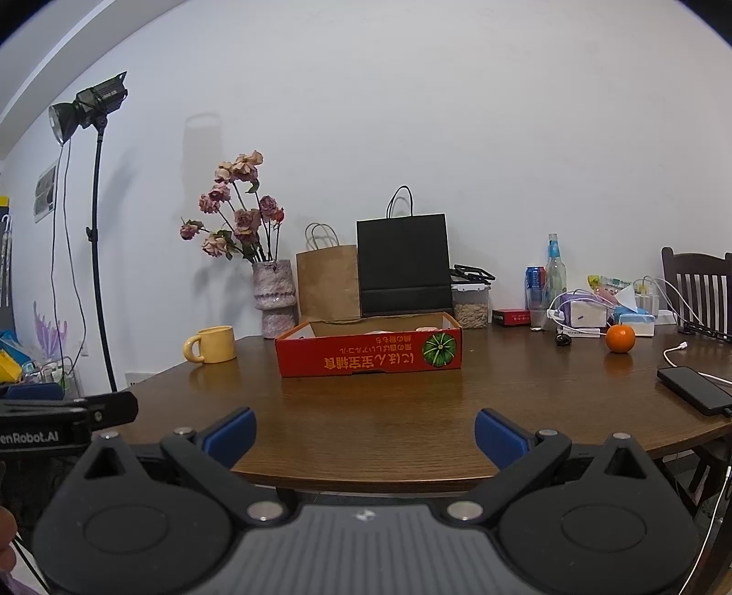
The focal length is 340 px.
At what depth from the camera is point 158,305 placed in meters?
1.24

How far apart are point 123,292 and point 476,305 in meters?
1.47

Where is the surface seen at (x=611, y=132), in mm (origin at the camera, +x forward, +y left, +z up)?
(804, -853, 693)

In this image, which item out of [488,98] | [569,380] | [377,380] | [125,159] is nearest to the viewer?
[569,380]

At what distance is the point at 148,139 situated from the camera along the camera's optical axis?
1.12 m

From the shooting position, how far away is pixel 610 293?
0.83 metres

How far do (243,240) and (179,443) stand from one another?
944 millimetres

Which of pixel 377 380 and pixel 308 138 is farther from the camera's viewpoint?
pixel 308 138

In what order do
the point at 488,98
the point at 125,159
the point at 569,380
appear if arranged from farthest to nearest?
1. the point at 125,159
2. the point at 488,98
3. the point at 569,380

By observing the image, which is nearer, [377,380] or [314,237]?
[377,380]

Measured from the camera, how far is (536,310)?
0.85 metres

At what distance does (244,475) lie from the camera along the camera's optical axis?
0.989ft

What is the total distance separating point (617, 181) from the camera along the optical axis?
83.8 centimetres

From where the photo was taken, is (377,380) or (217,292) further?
(217,292)

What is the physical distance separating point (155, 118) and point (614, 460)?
5.776ft

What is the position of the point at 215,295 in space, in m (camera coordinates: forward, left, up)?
(1.175, 0.564, 0.130)

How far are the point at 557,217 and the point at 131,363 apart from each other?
72.11 inches

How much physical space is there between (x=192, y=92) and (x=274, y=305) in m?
1.05

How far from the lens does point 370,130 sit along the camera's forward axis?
0.97 meters

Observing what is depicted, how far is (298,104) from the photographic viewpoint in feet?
3.26

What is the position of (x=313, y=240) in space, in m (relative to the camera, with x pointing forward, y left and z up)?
(1.070, 0.173, 0.293)

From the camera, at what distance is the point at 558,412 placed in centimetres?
35.8

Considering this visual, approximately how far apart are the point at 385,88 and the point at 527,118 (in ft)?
1.58
